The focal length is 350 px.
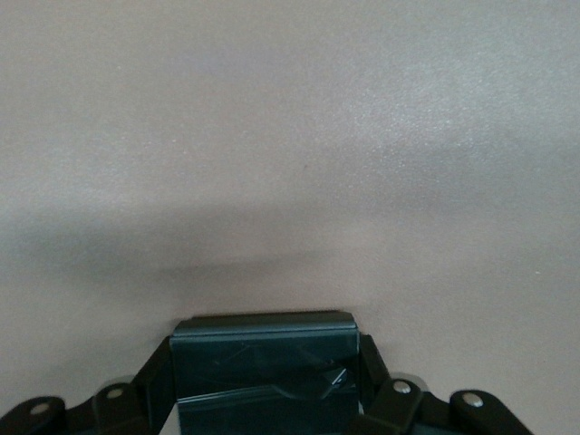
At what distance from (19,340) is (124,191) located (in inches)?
3.12

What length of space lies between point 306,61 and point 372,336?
11.9 centimetres

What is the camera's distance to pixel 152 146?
0.461 ft

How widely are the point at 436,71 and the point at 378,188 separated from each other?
0.05 m

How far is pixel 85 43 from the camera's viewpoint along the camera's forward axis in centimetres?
13.5

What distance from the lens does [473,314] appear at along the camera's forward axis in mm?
153

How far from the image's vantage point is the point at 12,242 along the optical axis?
0.14m

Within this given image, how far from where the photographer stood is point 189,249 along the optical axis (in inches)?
5.74

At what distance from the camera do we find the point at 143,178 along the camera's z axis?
14.2cm

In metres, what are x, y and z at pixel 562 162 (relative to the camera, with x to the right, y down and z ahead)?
(0.113, -0.024, 0.146)

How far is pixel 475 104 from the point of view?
142 millimetres

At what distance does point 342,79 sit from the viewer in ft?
0.46

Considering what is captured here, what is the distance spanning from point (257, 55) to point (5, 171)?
0.364 ft

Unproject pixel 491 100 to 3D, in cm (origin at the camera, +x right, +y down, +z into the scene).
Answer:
(8.2, -4.9, 14.2)

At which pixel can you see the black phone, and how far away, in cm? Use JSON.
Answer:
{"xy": [263, 358], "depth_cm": 13.5}
